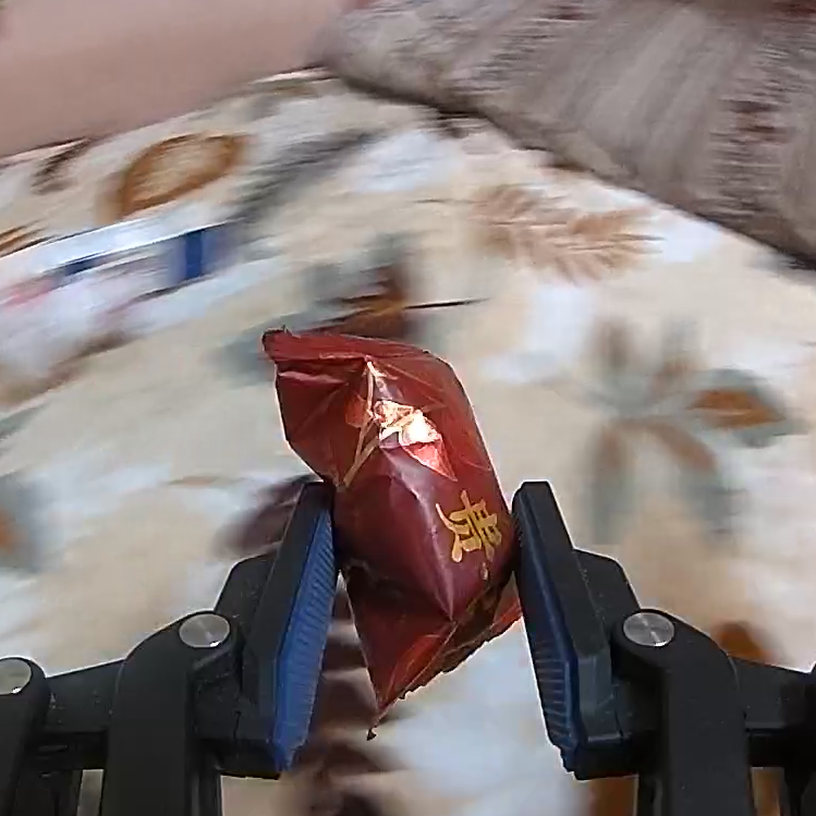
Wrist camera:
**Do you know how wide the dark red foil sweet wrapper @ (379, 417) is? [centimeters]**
2.8

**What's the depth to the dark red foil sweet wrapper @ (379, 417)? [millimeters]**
112

